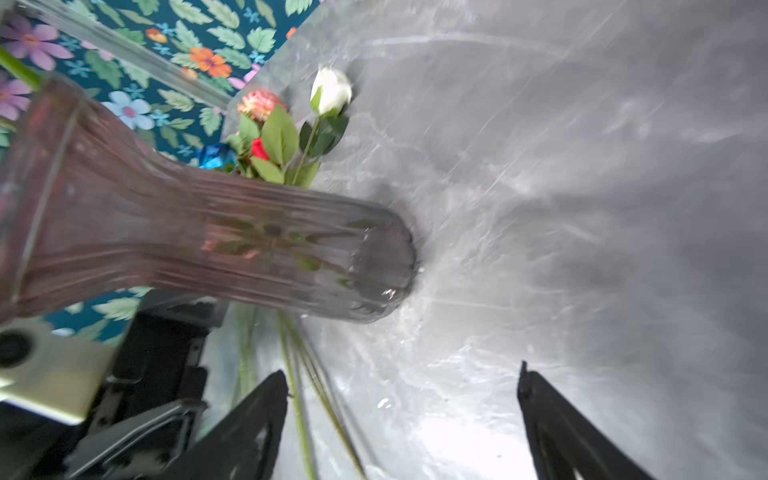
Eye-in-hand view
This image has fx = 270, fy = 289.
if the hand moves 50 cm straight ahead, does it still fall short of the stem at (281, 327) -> No
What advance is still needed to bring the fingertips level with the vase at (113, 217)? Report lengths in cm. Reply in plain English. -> The gripper's remaining advance to be level with the vase at (113, 217) is 3.9 cm.
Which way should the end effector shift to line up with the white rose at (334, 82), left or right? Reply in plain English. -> From the hand's current position, the white rose at (334, 82) is to the left.
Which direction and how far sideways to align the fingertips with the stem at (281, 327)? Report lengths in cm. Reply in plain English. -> Lining my fingers up with the stem at (281, 327) takes a sideways move of 15.6 cm left.
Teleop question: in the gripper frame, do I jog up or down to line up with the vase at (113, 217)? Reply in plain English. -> For pointing at the vase at (113, 217), the required vertical shift in the end effector's frame is up.
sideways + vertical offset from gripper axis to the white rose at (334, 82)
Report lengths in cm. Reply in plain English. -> The in-plane displacement from the gripper axis to the white rose at (334, 82) amounts to 7.9 cm left and 9.3 cm up.
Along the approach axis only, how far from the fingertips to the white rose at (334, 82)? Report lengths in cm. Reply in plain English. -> The along-axis distance from the fingertips to the white rose at (334, 82) works out to 31.6 cm.
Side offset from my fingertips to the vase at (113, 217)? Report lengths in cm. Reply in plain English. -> The lateral offset of the vase at (113, 217) from the gripper fingertips is 11.5 cm left.
